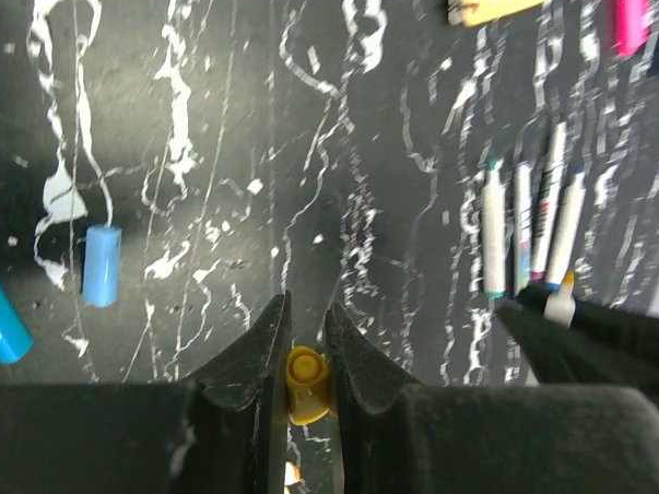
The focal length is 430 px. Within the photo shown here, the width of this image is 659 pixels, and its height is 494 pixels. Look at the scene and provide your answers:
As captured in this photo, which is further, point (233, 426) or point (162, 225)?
point (162, 225)

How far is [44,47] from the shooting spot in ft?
0.462

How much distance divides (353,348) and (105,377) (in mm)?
142

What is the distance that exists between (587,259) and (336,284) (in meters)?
0.318

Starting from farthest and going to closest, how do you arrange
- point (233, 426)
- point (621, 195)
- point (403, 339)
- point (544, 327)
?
point (621, 195), point (403, 339), point (544, 327), point (233, 426)

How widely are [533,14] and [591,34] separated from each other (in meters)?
0.077

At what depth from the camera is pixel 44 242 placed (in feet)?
0.515

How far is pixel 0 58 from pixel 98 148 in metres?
0.039

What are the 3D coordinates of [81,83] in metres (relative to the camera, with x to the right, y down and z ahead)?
(-0.089, -0.059, 0.150)

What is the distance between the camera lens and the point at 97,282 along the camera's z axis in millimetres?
165

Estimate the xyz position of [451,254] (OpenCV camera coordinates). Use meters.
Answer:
(0.086, 0.005, 0.304)

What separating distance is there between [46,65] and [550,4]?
0.980ft

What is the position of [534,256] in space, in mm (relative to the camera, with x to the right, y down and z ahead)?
(172, 8, 363)

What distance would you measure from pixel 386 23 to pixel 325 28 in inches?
1.48

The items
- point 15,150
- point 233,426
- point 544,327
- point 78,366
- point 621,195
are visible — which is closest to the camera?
point 233,426

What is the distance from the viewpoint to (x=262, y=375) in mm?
80

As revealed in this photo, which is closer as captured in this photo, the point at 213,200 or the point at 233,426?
the point at 233,426

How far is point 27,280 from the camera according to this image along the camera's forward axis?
15.7 cm

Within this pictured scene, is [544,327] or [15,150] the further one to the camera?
[544,327]

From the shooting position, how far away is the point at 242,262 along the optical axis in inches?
8.25

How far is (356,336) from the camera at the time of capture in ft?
0.347

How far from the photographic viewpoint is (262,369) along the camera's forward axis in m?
0.084

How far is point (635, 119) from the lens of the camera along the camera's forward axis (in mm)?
407
